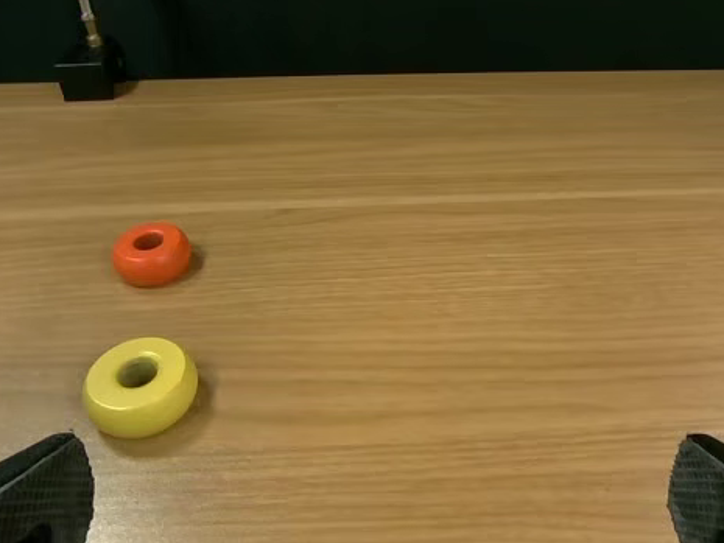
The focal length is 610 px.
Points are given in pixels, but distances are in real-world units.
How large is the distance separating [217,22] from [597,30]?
411mm

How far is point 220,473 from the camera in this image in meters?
0.256

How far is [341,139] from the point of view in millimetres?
485

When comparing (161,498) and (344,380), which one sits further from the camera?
(344,380)

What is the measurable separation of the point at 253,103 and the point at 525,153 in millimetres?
246

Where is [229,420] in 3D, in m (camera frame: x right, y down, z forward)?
(-0.059, 0.067, 0.277)

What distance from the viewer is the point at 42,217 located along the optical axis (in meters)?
0.408

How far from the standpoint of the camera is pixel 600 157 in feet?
1.495

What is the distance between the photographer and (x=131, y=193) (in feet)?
1.407

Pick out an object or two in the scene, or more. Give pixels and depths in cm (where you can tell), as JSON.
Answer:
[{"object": "yellow ring", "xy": [123, 408]}, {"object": "black stand", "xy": [89, 75], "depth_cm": 54.5}, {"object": "orange ring", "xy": [147, 269]}]

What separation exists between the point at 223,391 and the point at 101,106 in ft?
1.209

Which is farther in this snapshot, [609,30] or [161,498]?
[609,30]

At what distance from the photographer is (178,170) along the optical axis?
1.481ft

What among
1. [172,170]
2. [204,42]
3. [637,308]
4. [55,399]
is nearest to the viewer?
[55,399]

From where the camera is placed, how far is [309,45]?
663 millimetres

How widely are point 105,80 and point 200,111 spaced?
99mm

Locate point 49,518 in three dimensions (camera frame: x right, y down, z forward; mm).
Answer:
(-44, 35, 87)

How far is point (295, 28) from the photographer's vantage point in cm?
65.3
